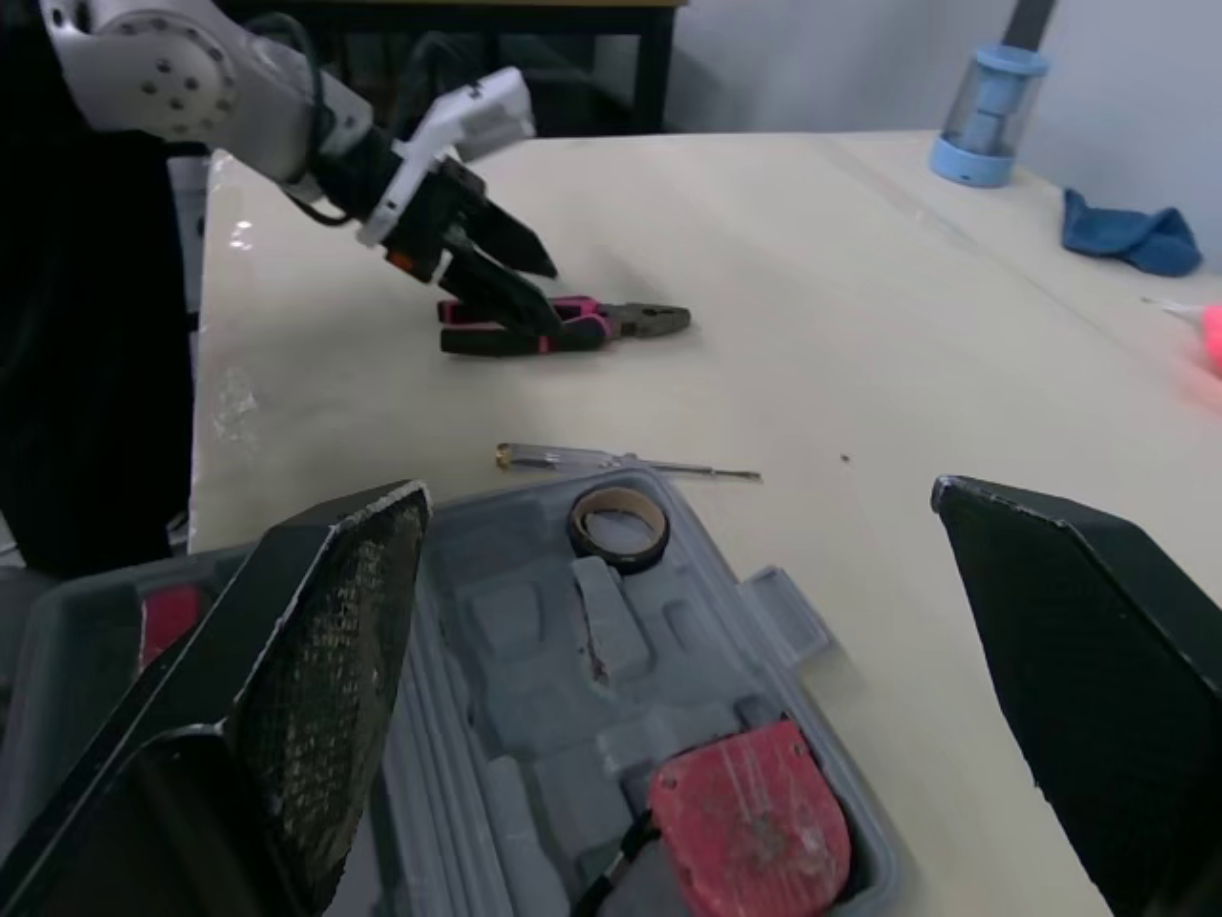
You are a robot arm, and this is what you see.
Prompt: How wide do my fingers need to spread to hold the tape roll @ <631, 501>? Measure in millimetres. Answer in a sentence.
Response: The tape roll @ <631, 501> measures 43 mm across.

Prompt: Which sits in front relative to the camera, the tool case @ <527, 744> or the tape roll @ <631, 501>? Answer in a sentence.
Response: Of the two, the tool case @ <527, 744> and the tape roll @ <631, 501>, the one nearest the camera is the tool case.

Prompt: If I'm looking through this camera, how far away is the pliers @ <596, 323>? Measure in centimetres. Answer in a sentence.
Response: The pliers @ <596, 323> appears at a camera distance of 43.5 cm.

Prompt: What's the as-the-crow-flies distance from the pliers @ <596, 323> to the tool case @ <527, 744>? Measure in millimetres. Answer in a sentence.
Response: The 3D distance between the pliers @ <596, 323> and the tool case @ <527, 744> comes to 253 mm.

